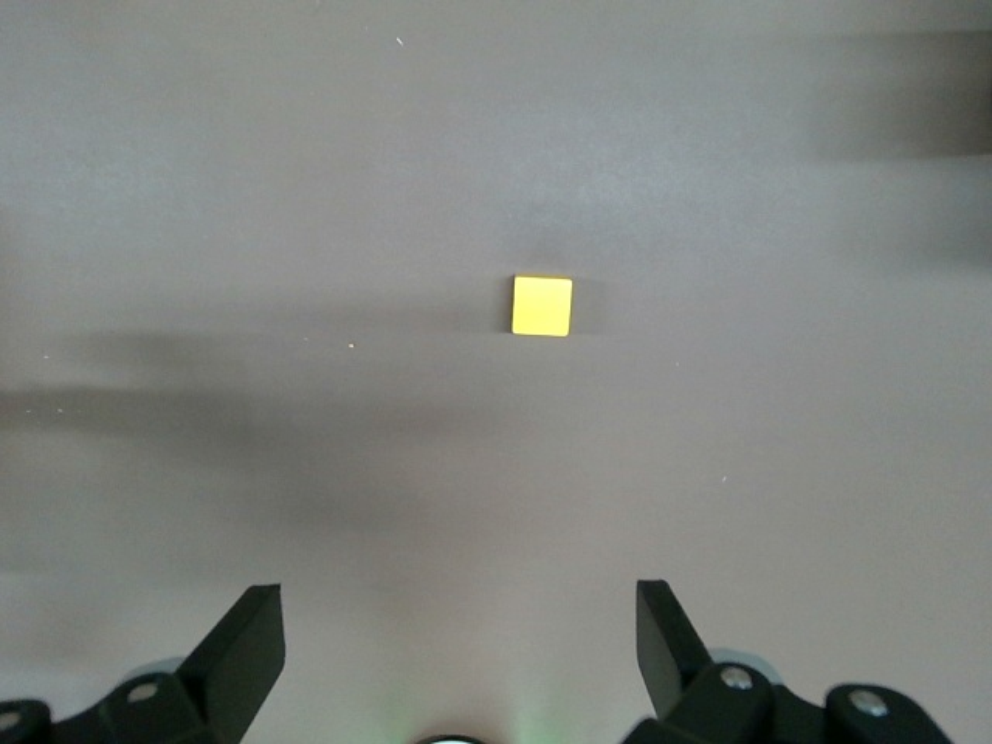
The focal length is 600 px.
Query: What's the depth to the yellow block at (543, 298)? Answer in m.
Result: It's about 0.520 m away.
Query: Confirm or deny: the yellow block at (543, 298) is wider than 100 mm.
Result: no
